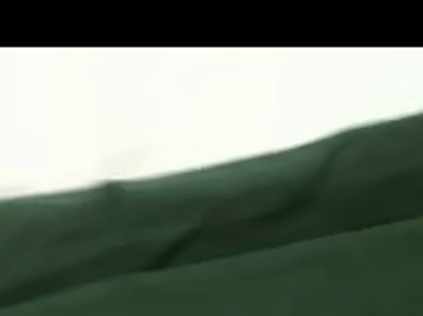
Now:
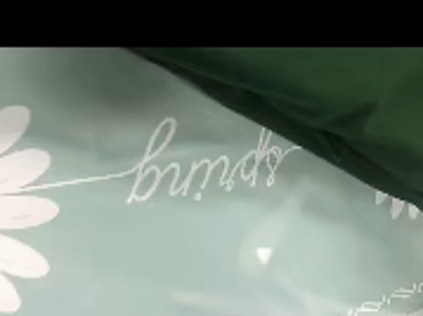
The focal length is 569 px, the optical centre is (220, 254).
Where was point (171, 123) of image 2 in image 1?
out of view
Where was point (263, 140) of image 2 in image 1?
out of view
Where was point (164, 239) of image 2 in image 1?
out of view
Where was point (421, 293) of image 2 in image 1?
out of view
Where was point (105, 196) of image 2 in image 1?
out of view
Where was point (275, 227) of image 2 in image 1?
out of view
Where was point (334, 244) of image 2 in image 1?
out of view
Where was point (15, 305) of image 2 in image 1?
out of view
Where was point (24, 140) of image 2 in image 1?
out of view
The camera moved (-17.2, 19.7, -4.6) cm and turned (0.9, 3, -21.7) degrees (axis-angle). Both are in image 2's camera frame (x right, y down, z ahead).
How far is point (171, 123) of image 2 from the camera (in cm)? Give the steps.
Match in image 1: out of view, so can't triangulate
Estimated depth ≈ 27.0 cm
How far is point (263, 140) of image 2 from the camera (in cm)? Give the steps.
Match in image 1: out of view, so can't triangulate
Estimated depth ≈ 30.7 cm
